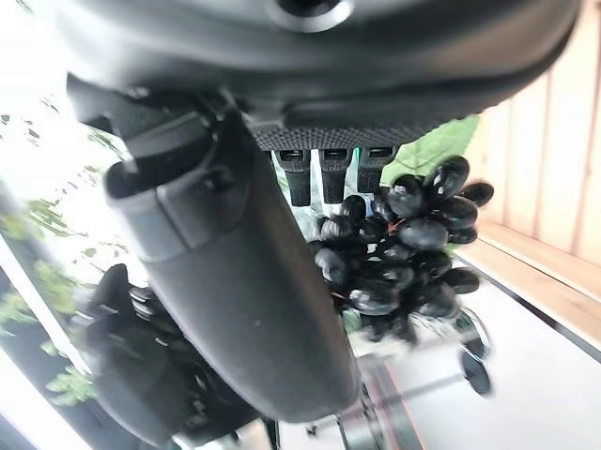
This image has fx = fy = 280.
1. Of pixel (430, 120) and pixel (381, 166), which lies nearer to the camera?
Pixel (430, 120)
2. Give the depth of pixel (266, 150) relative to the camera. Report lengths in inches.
Roughly 3.5 in
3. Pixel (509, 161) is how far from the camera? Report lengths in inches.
Roughly 21.2 in
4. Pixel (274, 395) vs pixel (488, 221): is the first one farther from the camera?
No
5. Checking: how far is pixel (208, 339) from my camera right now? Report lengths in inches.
Roughly 3.0 in
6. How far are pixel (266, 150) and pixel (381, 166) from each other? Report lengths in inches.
Roughly 2.7 in
